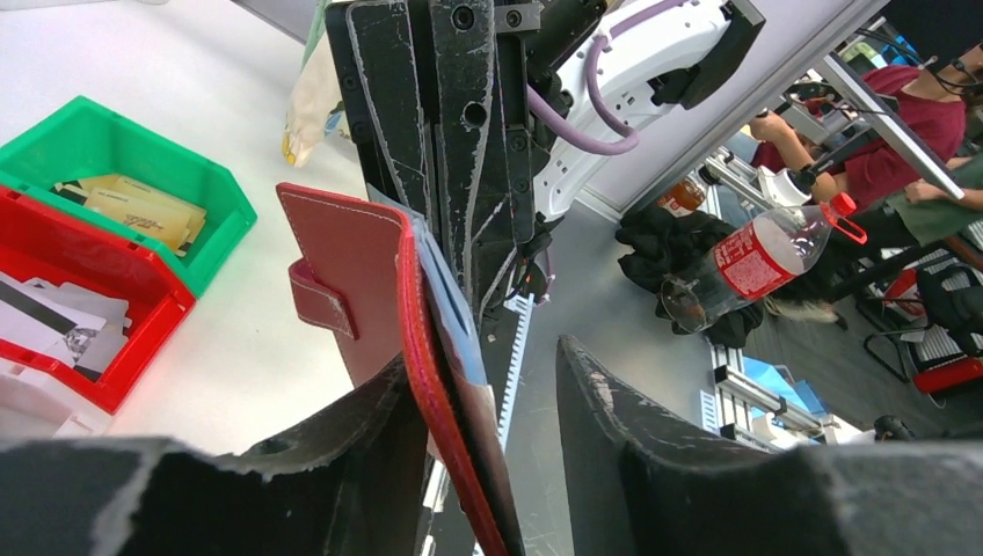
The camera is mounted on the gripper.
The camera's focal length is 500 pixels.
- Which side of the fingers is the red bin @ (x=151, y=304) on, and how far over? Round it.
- Best guess: 0.32 metres left.
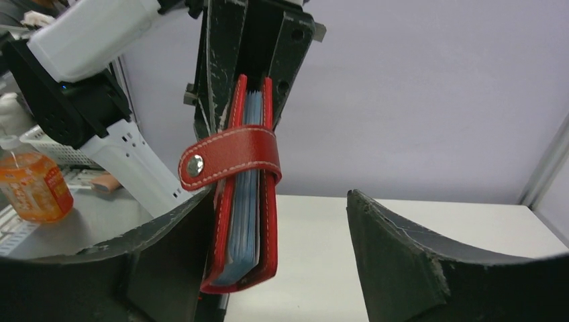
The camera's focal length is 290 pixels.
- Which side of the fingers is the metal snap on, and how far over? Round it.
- Best guess: 0.04 metres left.
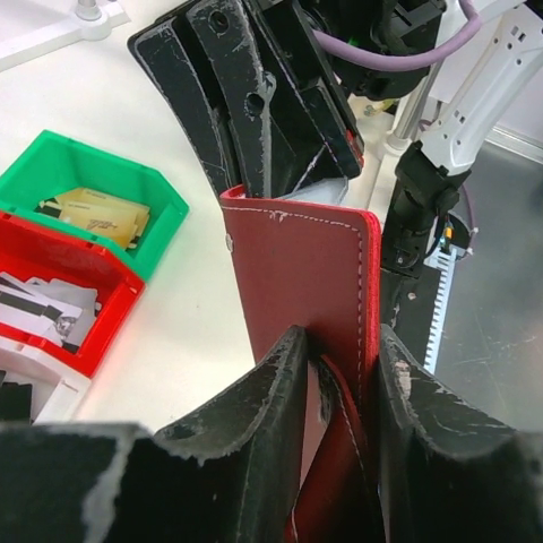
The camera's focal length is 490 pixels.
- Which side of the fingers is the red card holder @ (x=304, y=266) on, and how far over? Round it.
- Best guess: 0.01 metres left.
